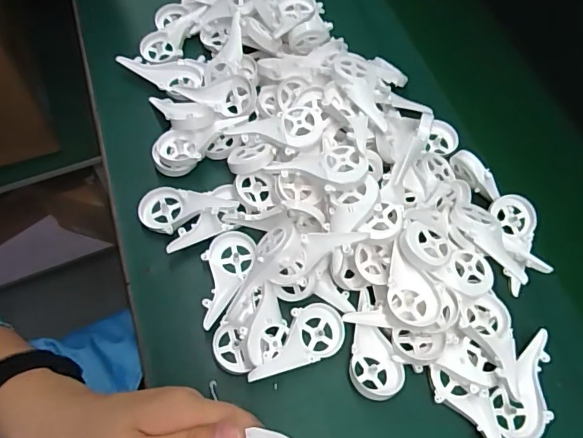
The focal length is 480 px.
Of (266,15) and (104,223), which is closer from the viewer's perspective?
(266,15)

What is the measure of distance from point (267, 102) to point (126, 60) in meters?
0.168

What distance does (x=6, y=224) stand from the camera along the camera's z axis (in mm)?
1056

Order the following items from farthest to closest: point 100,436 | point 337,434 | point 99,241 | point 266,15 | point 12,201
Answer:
point 99,241
point 12,201
point 266,15
point 337,434
point 100,436

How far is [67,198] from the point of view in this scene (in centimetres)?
97.9

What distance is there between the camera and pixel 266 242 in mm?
423

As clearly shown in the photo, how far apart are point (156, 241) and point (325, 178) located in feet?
0.556

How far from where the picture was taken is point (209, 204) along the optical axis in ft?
1.466

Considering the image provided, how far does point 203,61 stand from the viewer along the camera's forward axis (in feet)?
1.802

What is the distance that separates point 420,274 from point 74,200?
2.638ft

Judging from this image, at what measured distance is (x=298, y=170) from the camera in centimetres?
43.7

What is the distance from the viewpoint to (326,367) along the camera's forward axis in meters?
0.404

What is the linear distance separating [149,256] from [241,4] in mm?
318

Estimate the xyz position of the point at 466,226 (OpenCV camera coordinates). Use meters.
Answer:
(0.158, 0.006, 0.434)

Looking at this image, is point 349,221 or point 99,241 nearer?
point 349,221

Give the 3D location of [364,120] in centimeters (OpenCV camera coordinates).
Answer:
(7.1, -9.5, 46.3)

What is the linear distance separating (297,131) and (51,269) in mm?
880

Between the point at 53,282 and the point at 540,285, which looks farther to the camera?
the point at 53,282

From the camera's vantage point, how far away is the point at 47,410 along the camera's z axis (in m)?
0.283

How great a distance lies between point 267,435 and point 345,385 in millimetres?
147

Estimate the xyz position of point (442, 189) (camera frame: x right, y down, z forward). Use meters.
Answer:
(0.146, -0.028, 0.466)

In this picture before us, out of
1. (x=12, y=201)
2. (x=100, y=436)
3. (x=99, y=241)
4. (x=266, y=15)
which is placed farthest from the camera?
(x=99, y=241)

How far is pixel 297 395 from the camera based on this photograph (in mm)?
397
